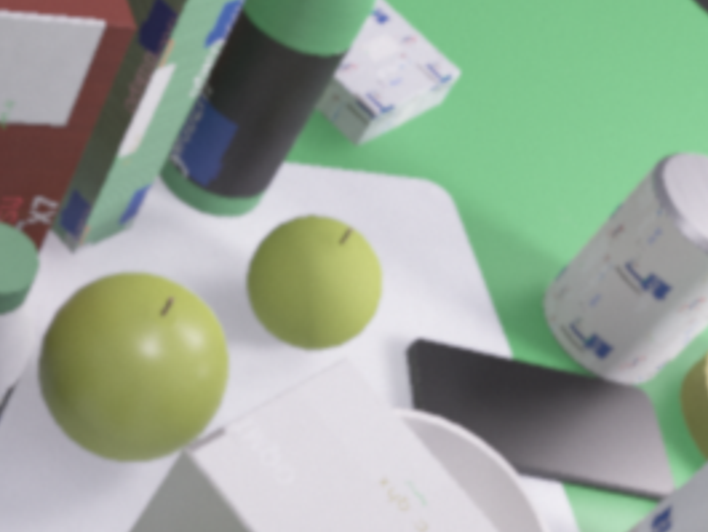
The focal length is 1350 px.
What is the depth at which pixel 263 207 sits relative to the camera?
0.703 meters

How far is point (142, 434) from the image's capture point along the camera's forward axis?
522 millimetres

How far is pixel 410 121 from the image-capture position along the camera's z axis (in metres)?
0.806

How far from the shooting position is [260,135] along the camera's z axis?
0.641m

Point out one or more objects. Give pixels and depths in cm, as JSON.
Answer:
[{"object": "box", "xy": [177, 12], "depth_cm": 52.4}]
